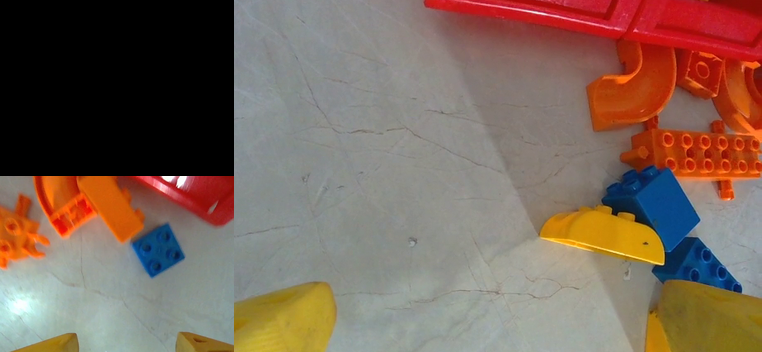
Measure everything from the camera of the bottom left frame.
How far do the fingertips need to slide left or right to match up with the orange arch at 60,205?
0.05 meters to the left

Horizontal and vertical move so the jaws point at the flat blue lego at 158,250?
0.02 meters to the right, then 0.03 meters up

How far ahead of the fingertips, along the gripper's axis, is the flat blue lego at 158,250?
around 0.06 meters

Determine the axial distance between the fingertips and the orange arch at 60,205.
around 0.07 meters

